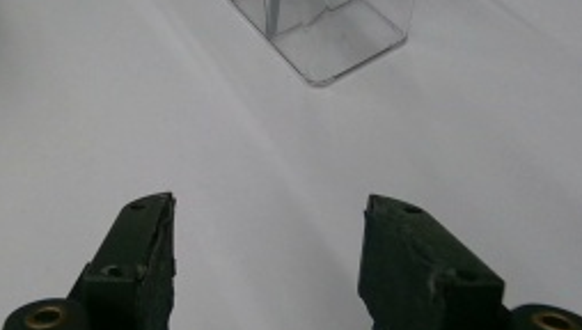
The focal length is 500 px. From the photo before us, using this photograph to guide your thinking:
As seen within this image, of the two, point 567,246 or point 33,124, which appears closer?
point 567,246

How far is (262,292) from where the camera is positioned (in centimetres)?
19.7

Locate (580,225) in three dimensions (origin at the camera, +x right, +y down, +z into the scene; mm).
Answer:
(111, 24, 210)

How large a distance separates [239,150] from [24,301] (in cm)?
11.7

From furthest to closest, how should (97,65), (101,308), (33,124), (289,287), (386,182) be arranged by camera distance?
(97,65) → (33,124) → (386,182) → (289,287) → (101,308)

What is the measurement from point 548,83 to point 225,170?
0.507 ft

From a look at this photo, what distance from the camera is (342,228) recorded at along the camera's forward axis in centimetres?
21.1

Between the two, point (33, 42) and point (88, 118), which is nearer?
point (88, 118)

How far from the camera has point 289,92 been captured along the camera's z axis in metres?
0.254

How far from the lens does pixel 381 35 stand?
0.253 metres

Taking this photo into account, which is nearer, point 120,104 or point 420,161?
point 420,161

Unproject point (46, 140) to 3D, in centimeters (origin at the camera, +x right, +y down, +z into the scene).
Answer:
(-12.7, -1.3, 24.6)

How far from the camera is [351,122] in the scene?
0.794 feet

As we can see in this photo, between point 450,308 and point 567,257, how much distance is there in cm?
15.4

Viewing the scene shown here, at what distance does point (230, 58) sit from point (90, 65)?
0.267ft

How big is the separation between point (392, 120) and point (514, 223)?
0.068 metres

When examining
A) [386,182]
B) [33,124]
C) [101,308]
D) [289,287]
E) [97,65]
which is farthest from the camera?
[97,65]

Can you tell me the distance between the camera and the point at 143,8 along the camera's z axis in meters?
0.300

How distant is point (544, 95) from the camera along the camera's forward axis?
24.7 centimetres

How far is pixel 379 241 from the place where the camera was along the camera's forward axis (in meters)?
0.096

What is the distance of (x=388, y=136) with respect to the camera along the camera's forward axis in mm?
237

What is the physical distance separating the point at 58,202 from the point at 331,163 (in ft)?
0.424

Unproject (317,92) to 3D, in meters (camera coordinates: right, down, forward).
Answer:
(0.012, -0.035, 0.253)
